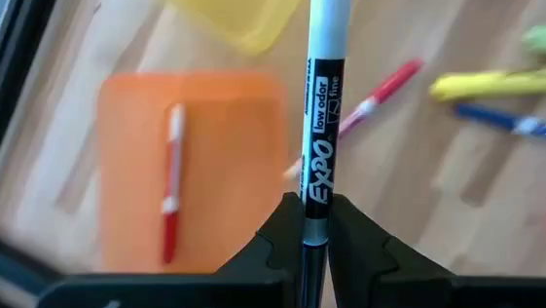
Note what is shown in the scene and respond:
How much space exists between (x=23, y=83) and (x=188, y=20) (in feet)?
0.53

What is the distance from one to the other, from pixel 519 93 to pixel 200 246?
0.915 ft

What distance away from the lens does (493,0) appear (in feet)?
0.76

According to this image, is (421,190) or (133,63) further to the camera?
(133,63)

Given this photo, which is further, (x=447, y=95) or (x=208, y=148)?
(x=208, y=148)

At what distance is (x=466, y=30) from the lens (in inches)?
9.24

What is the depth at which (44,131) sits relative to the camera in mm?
295

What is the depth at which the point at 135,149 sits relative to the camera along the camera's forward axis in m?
0.28

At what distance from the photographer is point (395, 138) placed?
24.6 centimetres

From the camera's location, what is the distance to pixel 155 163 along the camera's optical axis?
0.28 m

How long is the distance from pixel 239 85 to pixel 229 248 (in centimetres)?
13.8

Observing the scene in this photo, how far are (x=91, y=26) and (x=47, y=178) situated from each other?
14.2 cm

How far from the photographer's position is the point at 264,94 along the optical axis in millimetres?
262

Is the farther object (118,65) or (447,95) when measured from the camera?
(118,65)

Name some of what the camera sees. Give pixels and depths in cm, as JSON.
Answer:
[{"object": "orange plastic bin", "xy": [196, 164], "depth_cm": 27.3}]

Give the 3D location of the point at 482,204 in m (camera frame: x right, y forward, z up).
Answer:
(0.165, 0.237, -0.039)

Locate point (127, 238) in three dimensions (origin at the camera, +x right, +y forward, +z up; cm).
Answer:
(-12.9, 28.6, -7.5)

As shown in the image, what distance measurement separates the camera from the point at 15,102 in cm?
29.3
